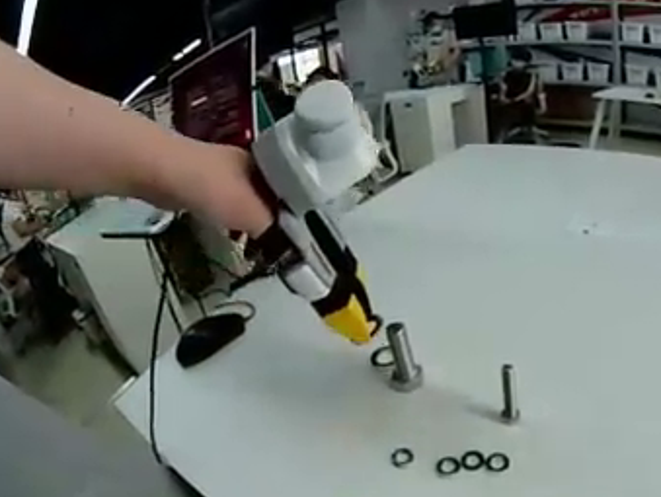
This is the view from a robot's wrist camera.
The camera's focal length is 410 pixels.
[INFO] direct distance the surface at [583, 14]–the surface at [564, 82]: 108 centimetres
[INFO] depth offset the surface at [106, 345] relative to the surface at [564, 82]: -227 centimetres
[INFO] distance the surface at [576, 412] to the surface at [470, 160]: 88 centimetres
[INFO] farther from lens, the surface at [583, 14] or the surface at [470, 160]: the surface at [583, 14]
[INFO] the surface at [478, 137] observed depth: 397 centimetres
